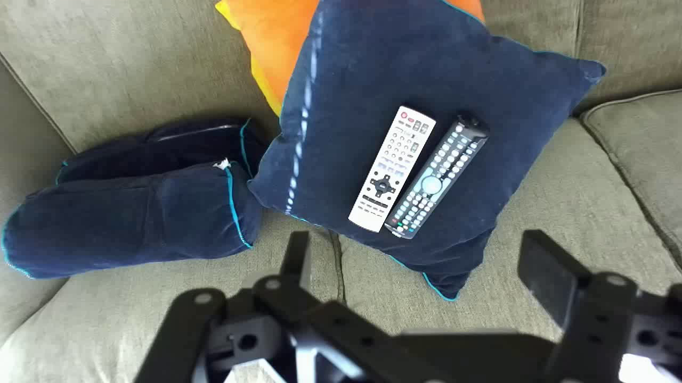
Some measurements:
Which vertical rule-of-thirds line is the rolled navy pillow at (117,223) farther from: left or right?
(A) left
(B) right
B
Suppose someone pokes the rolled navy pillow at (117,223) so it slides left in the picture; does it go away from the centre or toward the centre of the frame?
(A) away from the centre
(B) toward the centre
A
